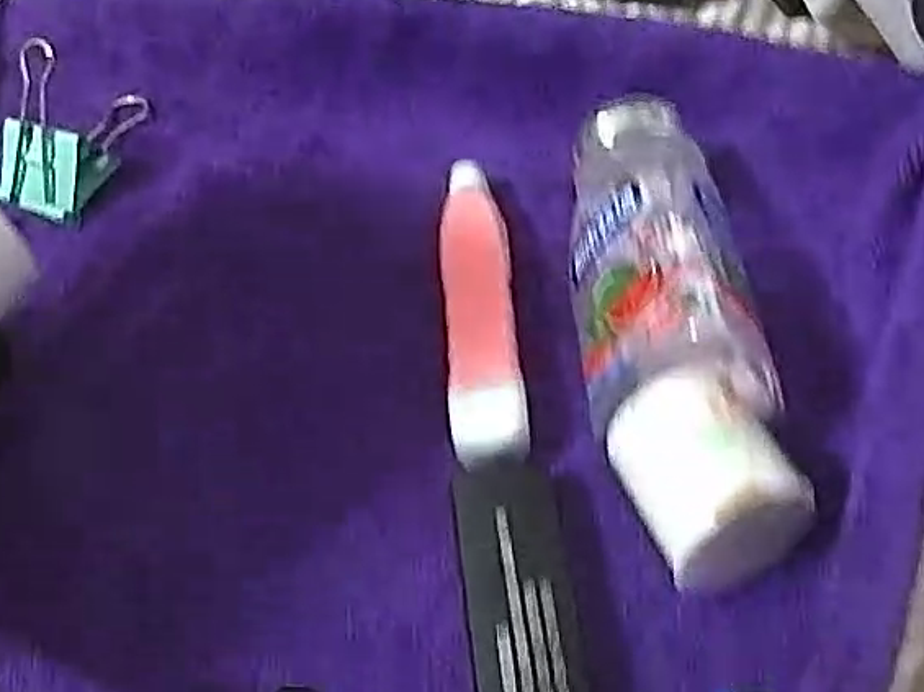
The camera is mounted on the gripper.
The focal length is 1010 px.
Would it be wrong to say the white cap located at (707,473) is in the right half of the picture?
No.

Which half of the frame is the worse place to drop a tool that must not touch the part of the purple towel located at (197,503), right or left?
Left.

To push the white cap located at (707,473) off the farther of the photo's left and right edges, which side of it do I poke, left or right?
Right.

For someone standing in front of the camera and facing it, is the purple towel located at (197,503) to their right or left?
Right.

